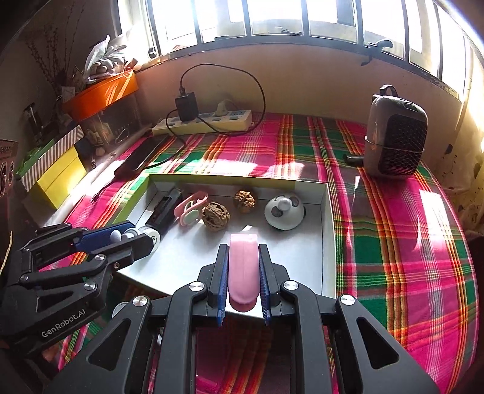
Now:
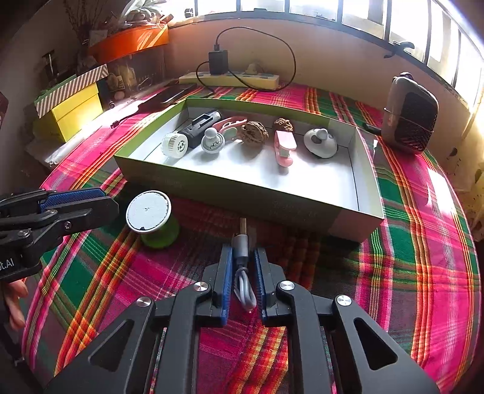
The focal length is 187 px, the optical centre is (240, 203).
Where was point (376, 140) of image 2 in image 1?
[358, 176]
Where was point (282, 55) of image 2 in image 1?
[252, 84]
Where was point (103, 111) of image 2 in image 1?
[87, 172]
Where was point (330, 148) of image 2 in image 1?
[294, 218]
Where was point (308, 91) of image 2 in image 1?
[283, 122]
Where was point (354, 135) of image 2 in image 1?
[325, 193]
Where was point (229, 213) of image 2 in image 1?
hidden
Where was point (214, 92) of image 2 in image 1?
[185, 144]
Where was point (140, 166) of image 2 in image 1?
hidden
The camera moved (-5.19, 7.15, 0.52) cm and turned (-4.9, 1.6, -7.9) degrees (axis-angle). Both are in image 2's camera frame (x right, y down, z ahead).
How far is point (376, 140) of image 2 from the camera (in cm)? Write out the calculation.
Same point in image 1: (358, 176)
Lens distortion: too large to triangulate
Estimated depth ≈ 24.7 cm
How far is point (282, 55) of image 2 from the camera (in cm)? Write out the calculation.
Same point in image 1: (252, 84)
Lens distortion: too large to triangulate
Estimated depth ≈ 38.4 cm
